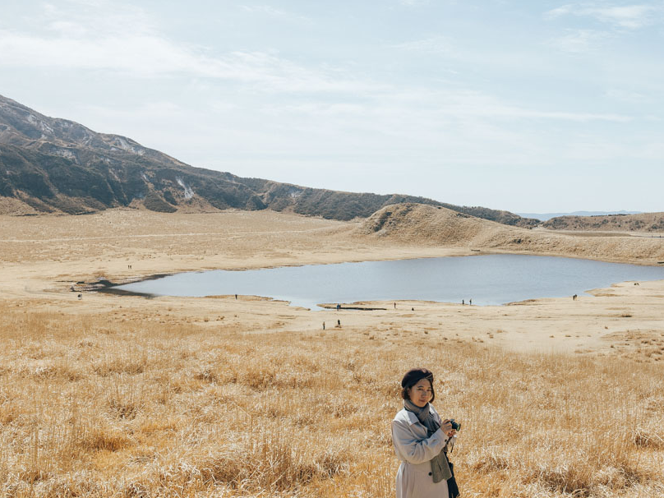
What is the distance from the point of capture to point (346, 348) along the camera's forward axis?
1826cm

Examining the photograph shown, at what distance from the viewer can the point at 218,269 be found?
66001 millimetres

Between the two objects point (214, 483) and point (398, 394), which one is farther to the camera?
point (398, 394)

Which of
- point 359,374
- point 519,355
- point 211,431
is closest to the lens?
point 211,431

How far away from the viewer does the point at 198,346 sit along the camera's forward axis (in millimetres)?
16619

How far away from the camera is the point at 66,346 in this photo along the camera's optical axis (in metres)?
15.6

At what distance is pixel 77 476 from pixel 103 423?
254cm

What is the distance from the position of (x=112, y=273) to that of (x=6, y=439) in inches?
2103

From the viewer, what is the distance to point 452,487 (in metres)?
4.39

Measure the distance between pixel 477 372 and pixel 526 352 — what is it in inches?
247

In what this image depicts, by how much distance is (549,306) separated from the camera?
37.8 meters

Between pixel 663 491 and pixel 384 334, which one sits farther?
pixel 384 334

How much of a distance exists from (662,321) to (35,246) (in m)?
81.7

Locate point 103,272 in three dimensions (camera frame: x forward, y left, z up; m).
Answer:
(58.53, 22.91, -2.52)

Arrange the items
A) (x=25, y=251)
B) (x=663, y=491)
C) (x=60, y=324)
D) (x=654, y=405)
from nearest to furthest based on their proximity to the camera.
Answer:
(x=663, y=491), (x=654, y=405), (x=60, y=324), (x=25, y=251)

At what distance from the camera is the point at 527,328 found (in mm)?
28481

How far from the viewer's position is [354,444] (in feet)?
25.7

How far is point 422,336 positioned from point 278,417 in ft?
52.8

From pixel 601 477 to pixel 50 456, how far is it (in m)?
7.11

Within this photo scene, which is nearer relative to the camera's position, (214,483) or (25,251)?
(214,483)

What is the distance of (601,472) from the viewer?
6.37 metres

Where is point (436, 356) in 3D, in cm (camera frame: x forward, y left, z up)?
(1724, -374, -374)

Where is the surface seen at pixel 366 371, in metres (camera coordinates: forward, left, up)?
(14.19, -1.10, -3.43)
